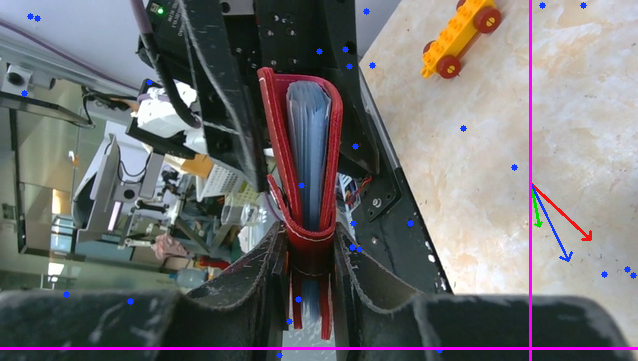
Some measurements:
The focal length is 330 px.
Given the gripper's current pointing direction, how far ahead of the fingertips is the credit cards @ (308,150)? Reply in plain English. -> Around 0.6 cm forward.
